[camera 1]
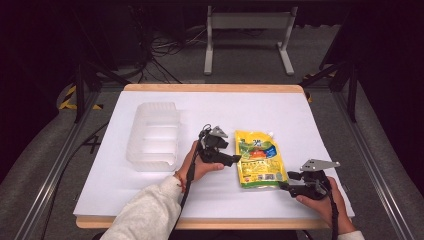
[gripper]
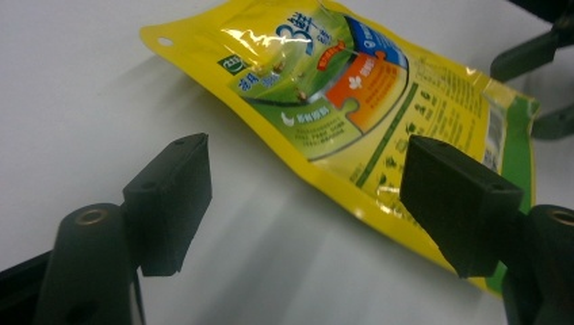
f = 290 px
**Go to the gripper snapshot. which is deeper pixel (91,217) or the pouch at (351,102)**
Probably the pouch at (351,102).

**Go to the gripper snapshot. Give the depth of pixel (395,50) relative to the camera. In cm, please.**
Depth: 18.1 cm.

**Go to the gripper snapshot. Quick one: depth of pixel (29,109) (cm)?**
13.3 cm from the camera.

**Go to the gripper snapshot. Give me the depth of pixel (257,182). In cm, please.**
14.5 cm.

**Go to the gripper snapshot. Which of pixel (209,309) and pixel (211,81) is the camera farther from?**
Farther: pixel (211,81)

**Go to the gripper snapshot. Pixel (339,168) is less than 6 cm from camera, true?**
no

